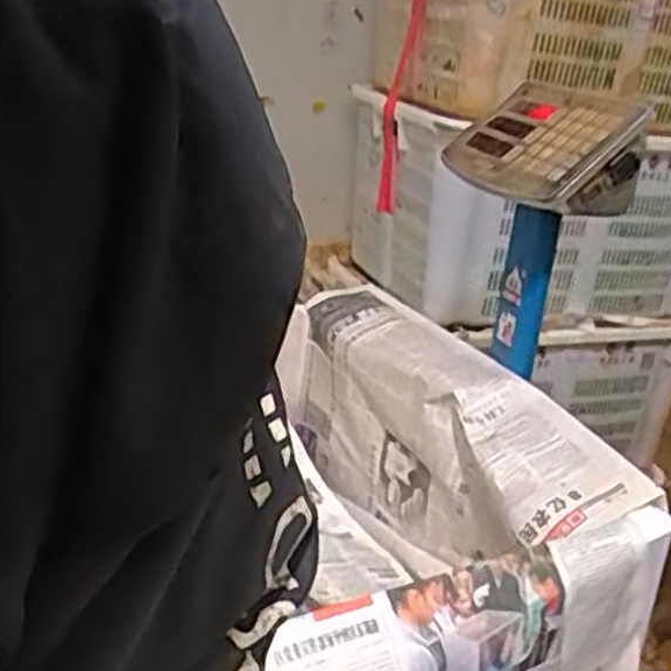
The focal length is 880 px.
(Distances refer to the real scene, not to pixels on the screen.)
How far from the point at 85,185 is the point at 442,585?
52.3 centimetres

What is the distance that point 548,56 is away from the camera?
4.671 feet

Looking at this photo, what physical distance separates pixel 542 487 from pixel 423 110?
0.83 meters

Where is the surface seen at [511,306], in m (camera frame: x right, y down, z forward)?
(0.200, -0.032, 0.996)

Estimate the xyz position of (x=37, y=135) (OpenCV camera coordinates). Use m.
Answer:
(-0.060, -0.041, 0.181)

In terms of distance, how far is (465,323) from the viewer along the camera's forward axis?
151.7cm

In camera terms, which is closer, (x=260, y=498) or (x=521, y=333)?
(x=260, y=498)

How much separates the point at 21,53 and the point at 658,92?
1.59 metres

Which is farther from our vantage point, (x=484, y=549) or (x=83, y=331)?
(x=484, y=549)

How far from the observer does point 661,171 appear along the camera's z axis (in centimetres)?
158.9

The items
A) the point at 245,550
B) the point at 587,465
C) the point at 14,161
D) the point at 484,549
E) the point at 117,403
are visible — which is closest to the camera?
the point at 14,161

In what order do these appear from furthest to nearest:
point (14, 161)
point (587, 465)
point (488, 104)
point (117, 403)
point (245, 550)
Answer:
point (488, 104) > point (587, 465) > point (245, 550) > point (117, 403) > point (14, 161)

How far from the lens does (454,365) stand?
1019mm

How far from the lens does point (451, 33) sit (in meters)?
1.41

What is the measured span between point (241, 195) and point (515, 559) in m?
0.54

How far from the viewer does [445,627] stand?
0.64 m

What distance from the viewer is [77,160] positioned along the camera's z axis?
187 millimetres

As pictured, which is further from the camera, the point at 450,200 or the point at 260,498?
the point at 450,200

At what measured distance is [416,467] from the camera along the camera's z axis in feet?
3.44

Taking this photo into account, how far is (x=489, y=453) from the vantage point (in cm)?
90.7

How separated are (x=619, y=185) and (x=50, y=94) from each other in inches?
29.72

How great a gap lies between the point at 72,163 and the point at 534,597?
59.0 cm

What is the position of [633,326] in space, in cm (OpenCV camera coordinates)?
(55.2, -1.6, 161.7)
